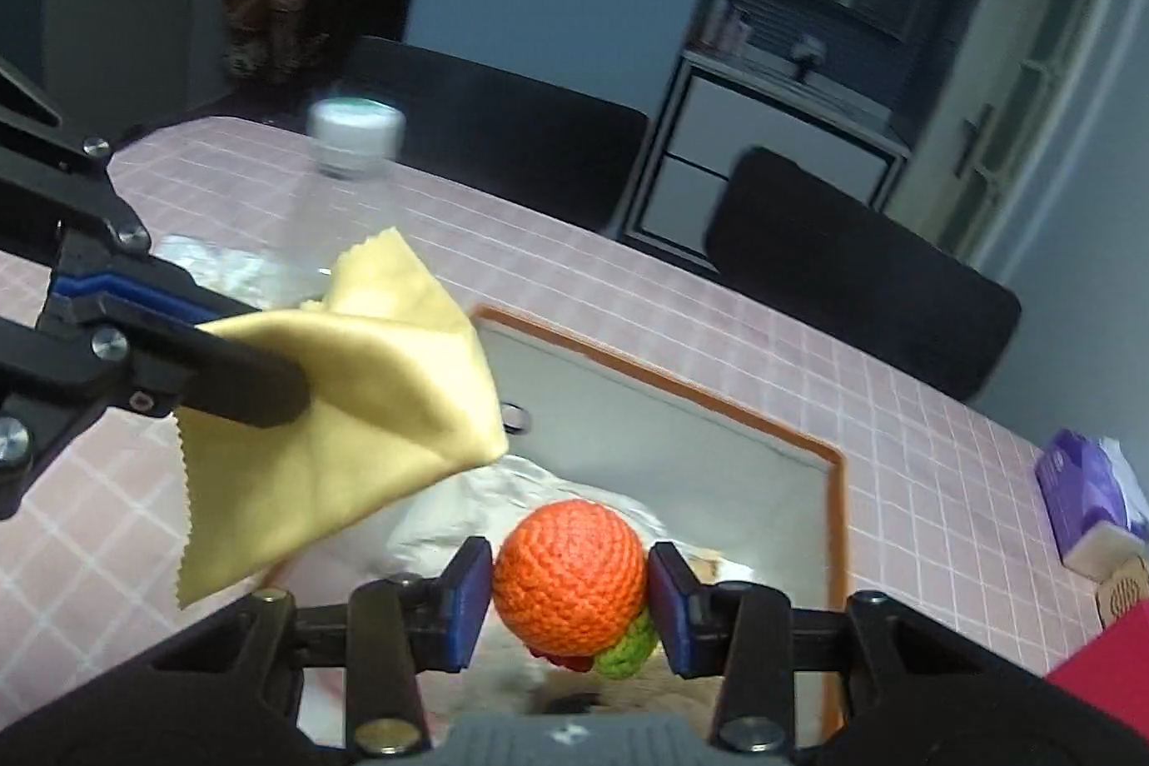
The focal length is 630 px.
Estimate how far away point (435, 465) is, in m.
0.119
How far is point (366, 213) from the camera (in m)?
0.220
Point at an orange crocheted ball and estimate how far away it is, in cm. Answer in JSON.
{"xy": [570, 575], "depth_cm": 14.9}
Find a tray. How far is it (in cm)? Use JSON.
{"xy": [749, 463], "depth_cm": 32.8}
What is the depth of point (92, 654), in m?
0.225
